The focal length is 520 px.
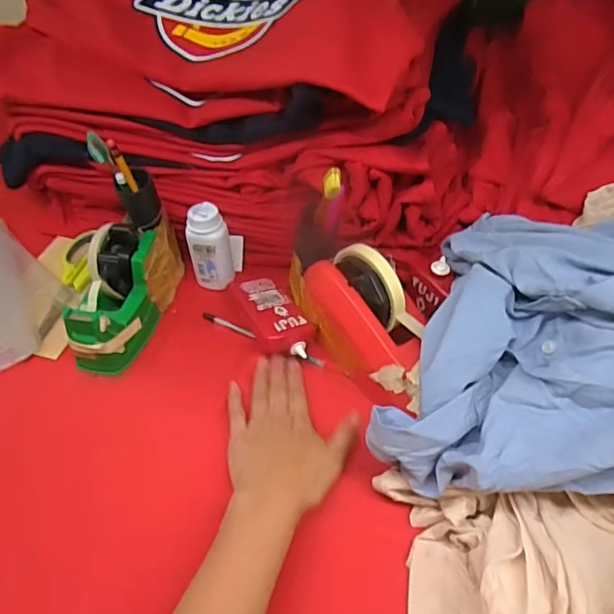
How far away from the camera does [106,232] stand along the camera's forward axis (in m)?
0.519

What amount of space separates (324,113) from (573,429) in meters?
0.339

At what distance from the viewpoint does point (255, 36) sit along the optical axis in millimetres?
533

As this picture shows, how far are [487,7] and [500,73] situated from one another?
0.666 meters

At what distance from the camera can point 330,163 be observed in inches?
20.34

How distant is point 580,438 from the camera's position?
342 mm

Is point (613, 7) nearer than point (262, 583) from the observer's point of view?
No

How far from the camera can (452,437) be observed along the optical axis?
0.383m

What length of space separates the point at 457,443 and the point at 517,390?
0.200 ft

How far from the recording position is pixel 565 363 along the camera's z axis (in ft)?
1.238

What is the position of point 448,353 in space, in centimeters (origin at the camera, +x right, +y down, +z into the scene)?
(10.9, 3.5, 39.6)

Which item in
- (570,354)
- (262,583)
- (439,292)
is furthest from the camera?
(439,292)

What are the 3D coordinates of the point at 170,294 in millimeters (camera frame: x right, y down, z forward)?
(-155, -14, 585)

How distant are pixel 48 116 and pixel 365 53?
0.380m

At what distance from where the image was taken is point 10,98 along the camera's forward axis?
0.583 m

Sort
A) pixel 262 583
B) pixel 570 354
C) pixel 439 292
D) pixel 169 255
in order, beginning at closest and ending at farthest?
pixel 262 583 → pixel 570 354 → pixel 439 292 → pixel 169 255

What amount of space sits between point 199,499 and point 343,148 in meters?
0.366

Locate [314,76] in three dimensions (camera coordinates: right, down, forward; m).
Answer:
(0.007, -0.201, 0.449)

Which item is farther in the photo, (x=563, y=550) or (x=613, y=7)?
(x=613, y=7)

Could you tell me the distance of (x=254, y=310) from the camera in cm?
52.3

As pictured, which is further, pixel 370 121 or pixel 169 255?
pixel 169 255

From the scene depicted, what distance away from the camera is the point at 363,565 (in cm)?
40.2

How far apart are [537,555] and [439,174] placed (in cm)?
34.4
